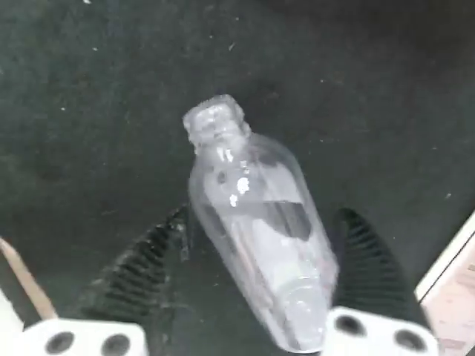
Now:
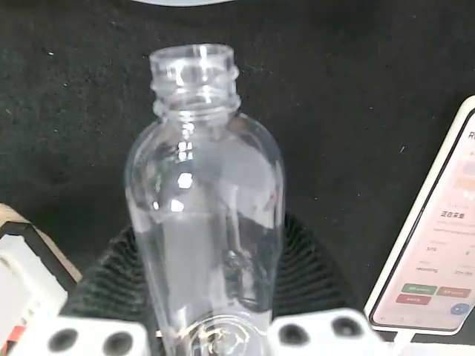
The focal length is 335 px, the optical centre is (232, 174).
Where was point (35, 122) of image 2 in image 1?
[37, 90]
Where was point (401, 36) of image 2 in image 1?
out of view
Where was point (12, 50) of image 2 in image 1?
out of view
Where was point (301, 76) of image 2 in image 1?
[381, 101]
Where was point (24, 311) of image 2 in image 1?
out of view
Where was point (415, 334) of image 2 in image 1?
out of view
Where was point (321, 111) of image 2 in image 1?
[389, 144]
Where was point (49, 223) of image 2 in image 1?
[18, 231]
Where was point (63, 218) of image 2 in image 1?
[41, 226]
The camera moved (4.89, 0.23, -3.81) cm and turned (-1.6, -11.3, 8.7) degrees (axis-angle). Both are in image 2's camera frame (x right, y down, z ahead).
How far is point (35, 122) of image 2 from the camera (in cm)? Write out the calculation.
In image 1: (37, 90)
Lens distortion: small
With the camera's turn undone = (37, 90) rotated by (1.6, 11.3, -8.7) degrees = (106, 111)
Disparity in x = 106 - 35 = 71 px
Pixels from centre = 106 - 232 = -126 px
Depth = (focal length × move right - pixels from centre × move ahead) / disparity = (335 × 4.89 - (-126) × (-3.81)) / 71 = (1638.15 - 480.06) / 71 = 1158.09 / 71 = 16.3 cm
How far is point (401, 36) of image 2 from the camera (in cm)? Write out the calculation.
In image 1: out of view, so can't triangulate
Depth ≈ 15.7 cm
